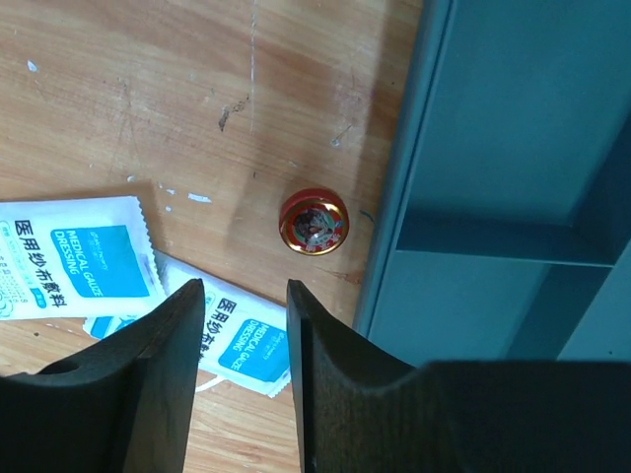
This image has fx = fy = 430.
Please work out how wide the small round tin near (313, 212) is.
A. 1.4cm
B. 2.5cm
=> B.
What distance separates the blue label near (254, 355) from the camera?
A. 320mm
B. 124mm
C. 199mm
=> C.
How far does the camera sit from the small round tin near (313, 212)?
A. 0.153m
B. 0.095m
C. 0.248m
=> A.
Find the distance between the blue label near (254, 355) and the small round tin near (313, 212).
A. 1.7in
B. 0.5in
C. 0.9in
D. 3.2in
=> D.
